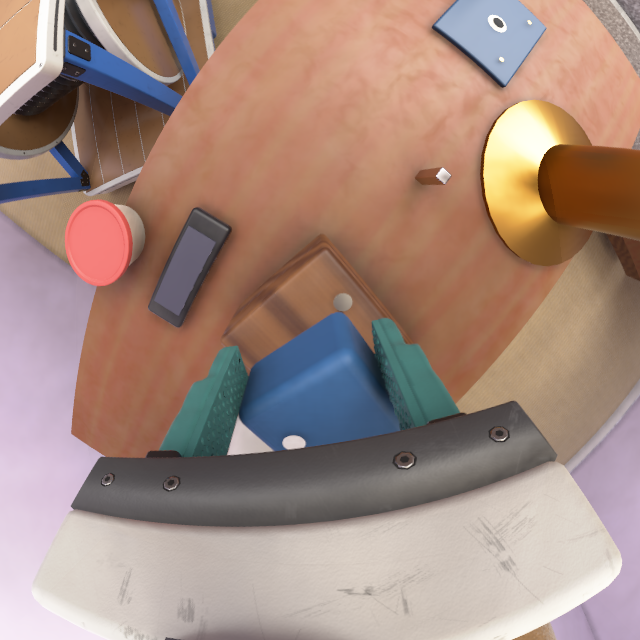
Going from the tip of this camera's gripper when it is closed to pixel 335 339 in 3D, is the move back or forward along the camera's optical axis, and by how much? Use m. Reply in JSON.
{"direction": "back", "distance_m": 0.028}

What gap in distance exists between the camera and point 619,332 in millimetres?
1234

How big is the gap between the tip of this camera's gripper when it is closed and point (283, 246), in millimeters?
203

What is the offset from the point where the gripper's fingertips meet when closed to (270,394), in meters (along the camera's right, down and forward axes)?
(-0.014, 0.015, -0.030)

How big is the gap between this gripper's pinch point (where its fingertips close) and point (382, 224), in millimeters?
219

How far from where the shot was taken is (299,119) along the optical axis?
0.898 ft

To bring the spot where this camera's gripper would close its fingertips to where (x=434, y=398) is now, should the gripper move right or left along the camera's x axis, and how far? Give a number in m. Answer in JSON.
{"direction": "right", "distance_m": 0.040}

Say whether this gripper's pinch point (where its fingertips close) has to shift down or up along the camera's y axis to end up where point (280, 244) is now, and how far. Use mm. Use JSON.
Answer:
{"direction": "up", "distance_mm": 97}

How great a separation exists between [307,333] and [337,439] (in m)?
0.051

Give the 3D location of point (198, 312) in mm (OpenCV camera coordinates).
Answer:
(-147, -9, 356)

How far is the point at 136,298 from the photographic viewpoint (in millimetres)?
346

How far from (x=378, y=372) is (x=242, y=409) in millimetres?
61

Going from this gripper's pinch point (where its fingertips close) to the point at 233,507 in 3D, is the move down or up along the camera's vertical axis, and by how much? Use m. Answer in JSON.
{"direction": "down", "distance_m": 0.021}

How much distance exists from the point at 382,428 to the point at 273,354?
0.063 meters

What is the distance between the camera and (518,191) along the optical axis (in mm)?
280

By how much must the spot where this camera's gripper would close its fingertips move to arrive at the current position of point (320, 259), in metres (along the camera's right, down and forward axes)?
(0.007, -0.063, 0.093)

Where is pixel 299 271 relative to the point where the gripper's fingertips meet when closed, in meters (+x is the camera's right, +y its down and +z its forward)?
(-0.010, -0.054, 0.098)

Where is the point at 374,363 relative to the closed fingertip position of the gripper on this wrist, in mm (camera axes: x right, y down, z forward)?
(31, 5, -13)

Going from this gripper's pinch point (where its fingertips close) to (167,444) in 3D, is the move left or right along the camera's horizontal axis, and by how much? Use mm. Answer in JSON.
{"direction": "left", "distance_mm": 43}

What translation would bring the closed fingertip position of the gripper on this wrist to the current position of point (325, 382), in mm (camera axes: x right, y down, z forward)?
(8, 9, -36)
